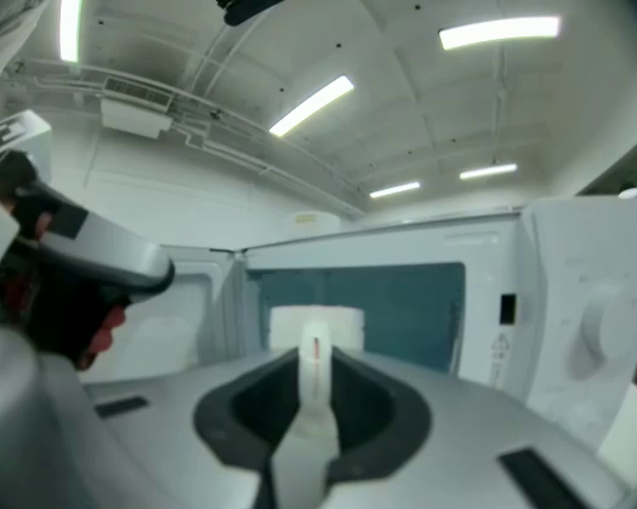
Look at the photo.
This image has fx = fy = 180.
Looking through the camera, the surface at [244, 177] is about 3.08 m away.
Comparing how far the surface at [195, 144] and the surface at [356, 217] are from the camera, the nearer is the surface at [195, 144].
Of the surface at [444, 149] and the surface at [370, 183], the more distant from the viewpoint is the surface at [370, 183].
